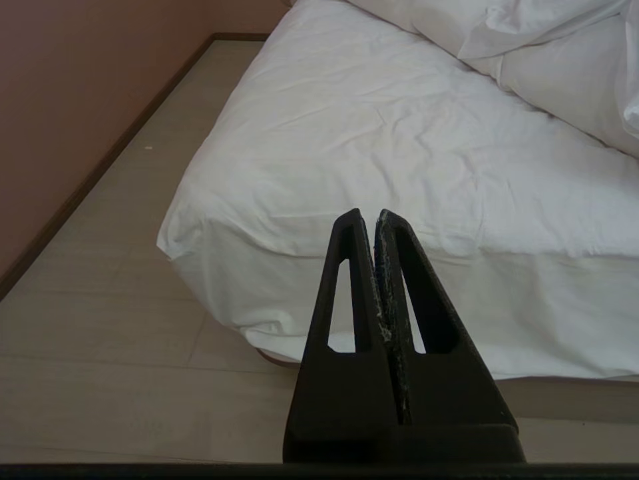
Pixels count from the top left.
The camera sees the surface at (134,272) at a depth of 123.4 cm.
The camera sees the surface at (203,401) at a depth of 94.7 cm.
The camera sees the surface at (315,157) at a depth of 58.5 cm.
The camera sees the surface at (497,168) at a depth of 56.0 cm.
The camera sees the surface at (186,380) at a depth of 98.5 cm.
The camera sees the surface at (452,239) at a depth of 51.7 cm.
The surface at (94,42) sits 149.9 cm from the camera.
